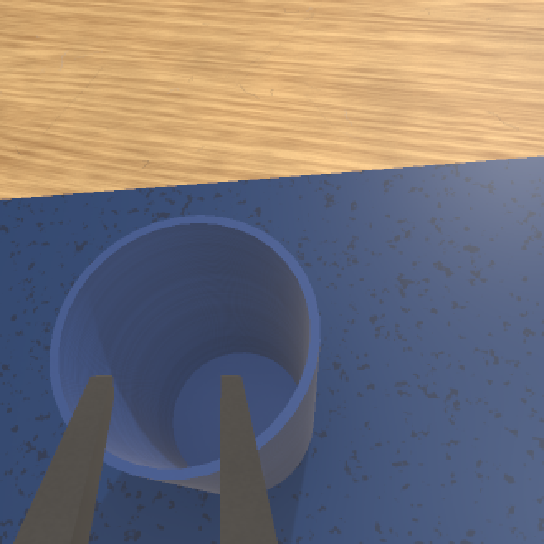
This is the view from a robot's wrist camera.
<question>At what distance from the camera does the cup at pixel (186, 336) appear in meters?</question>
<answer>Roughly 0.298 m from the viewpoint.</answer>
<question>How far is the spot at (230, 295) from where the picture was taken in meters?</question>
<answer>Around 0.281 m.</answer>
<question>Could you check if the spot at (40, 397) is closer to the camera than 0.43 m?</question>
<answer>Yes.</answer>
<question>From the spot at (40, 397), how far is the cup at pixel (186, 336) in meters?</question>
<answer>approx 0.078 m</answer>
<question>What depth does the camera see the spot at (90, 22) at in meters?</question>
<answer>It's about 0.429 m away.</answer>
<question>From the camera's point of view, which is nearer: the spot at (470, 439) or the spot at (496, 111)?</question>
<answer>Going with the spot at (470, 439).</answer>
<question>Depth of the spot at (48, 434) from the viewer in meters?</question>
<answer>Somewhere near 0.319 m.</answer>
